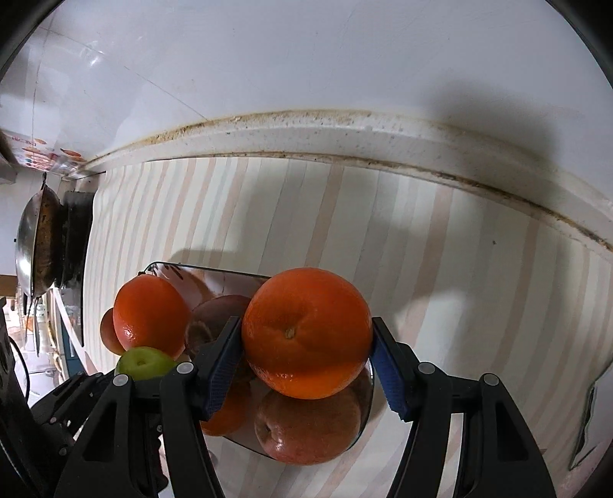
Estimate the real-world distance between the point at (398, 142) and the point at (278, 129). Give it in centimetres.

8.8 cm

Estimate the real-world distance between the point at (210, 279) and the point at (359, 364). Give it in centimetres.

14.5 cm

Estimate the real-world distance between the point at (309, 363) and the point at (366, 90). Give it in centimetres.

14.2 cm

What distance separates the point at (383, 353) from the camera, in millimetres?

85 mm

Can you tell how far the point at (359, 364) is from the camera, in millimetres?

92 mm

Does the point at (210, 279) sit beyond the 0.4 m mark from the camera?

no

